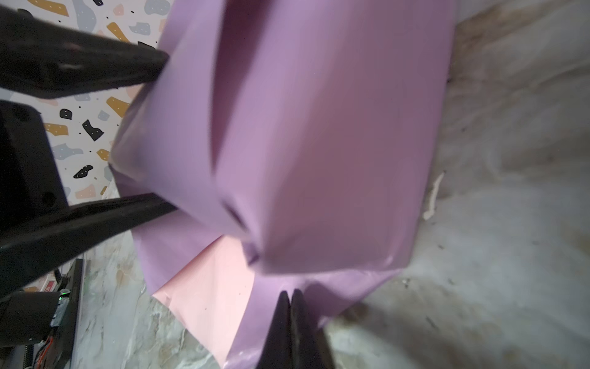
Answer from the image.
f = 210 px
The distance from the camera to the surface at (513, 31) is 83 millimeters.
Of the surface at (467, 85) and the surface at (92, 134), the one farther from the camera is the surface at (92, 134).
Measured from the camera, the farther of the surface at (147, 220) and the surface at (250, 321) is the surface at (250, 321).
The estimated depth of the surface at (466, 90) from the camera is 86 millimeters.
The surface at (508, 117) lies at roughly 75 millimeters from the camera.
